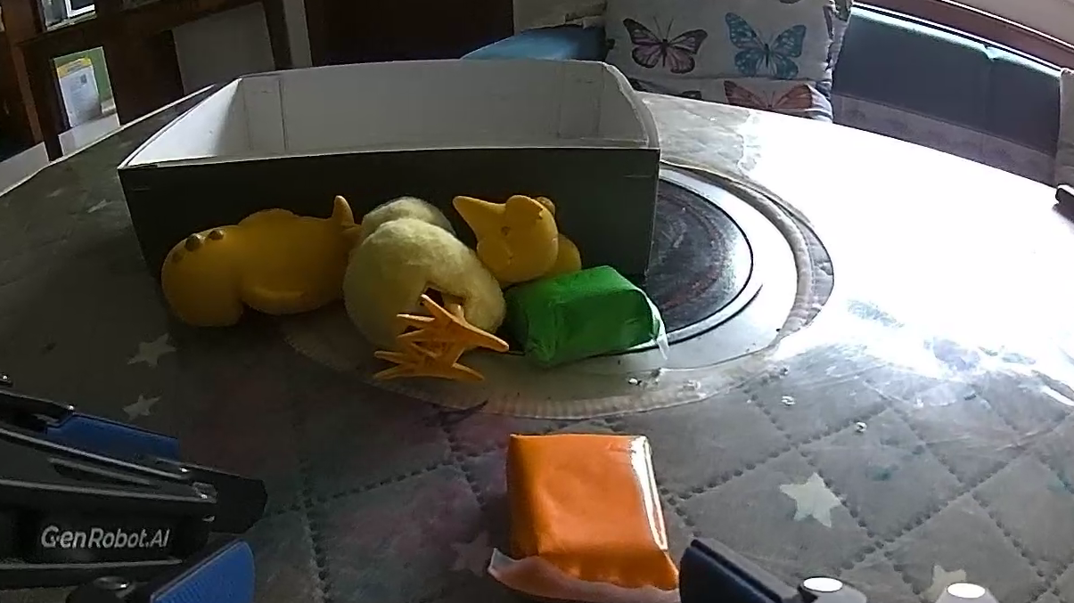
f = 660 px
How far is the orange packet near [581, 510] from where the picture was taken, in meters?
Roughly 0.181 meters from the viewpoint.
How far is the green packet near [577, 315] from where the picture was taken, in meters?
Roughly 0.266 meters from the viewpoint.
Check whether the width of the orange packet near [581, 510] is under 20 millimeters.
no
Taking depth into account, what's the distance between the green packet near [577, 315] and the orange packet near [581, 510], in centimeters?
Around 10.6 centimeters.
